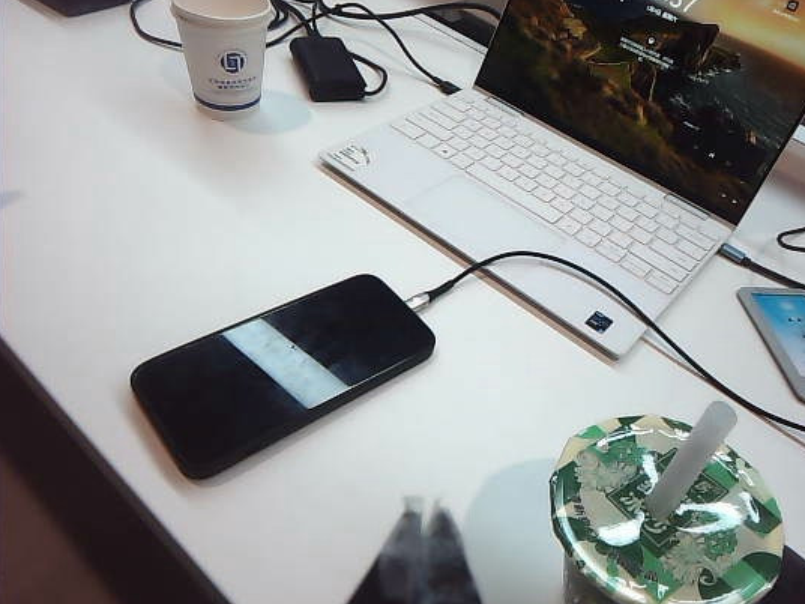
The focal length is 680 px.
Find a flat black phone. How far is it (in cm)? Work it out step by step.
Pixel: (284, 370)
Opposite edges: (157, 430), (400, 299)
Size in pixels = √((400 − 157)² + (430 − 299)²) = 276 px
Actual size ≈ 16.1 cm
Distance = focal length × actual size / size in pixels = 680 × 16.1 / 276 = 39.7 cm
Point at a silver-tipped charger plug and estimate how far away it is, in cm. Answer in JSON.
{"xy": [419, 296], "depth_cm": 46.5}
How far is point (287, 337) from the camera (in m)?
0.414
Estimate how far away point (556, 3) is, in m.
0.650
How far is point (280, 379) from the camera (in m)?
0.390
